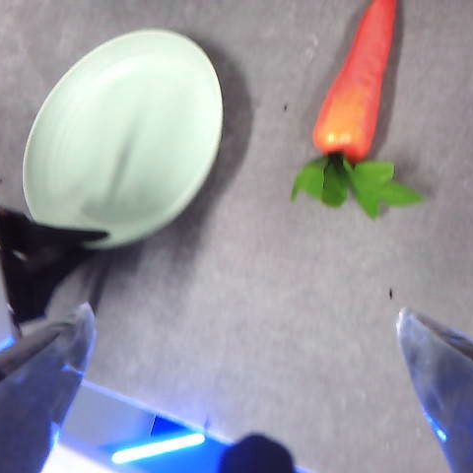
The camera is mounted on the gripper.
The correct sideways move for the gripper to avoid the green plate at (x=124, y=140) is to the right.
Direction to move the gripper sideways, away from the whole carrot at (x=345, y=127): left.
